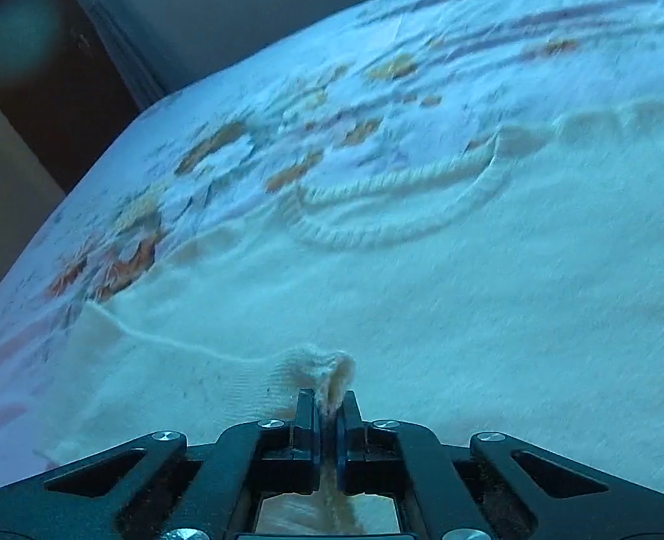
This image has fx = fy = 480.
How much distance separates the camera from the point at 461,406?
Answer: Around 17.8 cm.
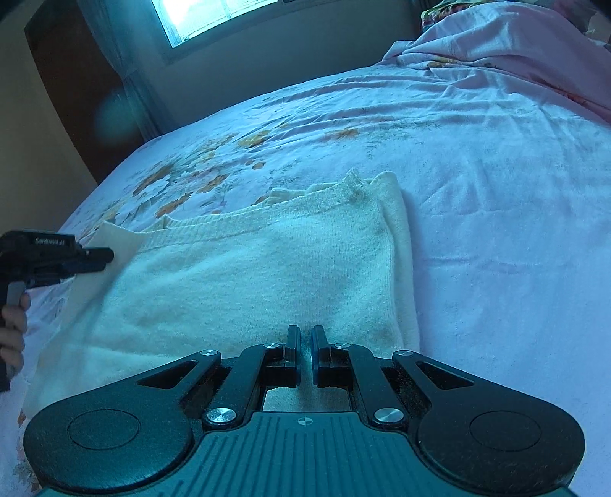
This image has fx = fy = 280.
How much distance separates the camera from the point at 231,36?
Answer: Around 129.6 cm.
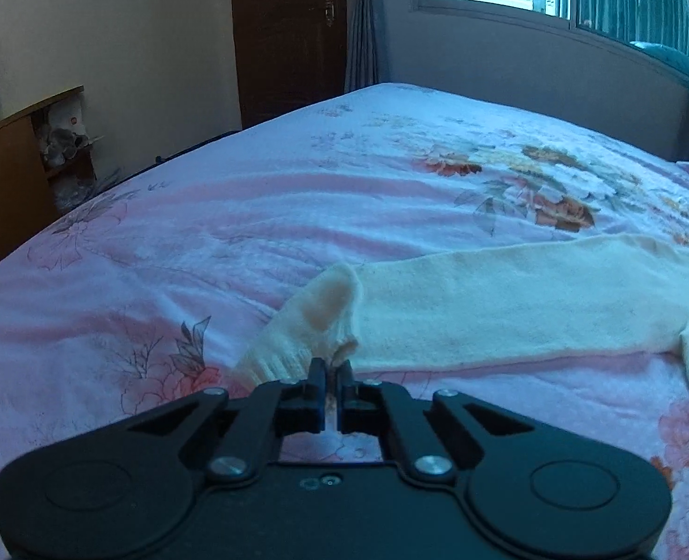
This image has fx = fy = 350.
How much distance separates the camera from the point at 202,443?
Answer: Around 6.9 cm.
